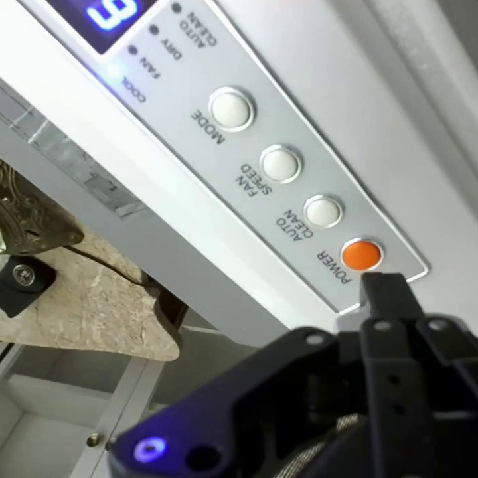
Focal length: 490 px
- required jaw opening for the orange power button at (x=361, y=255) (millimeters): 17
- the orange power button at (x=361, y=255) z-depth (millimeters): 198
